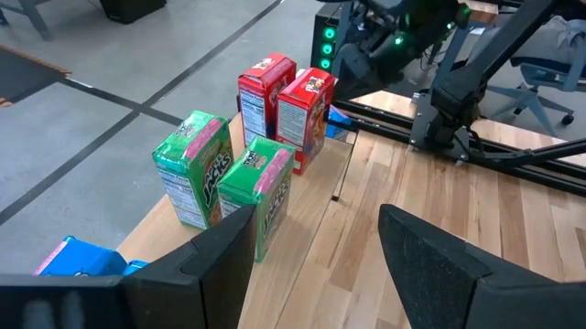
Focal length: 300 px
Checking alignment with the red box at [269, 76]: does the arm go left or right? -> left
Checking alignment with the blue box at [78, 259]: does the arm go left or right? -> left
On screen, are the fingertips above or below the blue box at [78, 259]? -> above
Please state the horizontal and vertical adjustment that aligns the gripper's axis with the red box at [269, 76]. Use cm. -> left: 4.1 centimeters, then up: 3.7 centimeters
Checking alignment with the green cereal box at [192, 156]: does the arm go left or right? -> left
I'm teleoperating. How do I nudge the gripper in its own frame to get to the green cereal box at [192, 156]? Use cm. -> left: 10.3 centimeters, then down: 2.7 centimeters, then forward: 15.7 centimeters
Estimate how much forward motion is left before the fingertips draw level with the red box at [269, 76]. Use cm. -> approximately 27.4 centimeters
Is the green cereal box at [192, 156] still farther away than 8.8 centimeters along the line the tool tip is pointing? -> yep
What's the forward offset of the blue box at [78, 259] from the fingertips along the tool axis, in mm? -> approximately 64 millimeters
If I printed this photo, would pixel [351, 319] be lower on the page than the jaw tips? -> yep
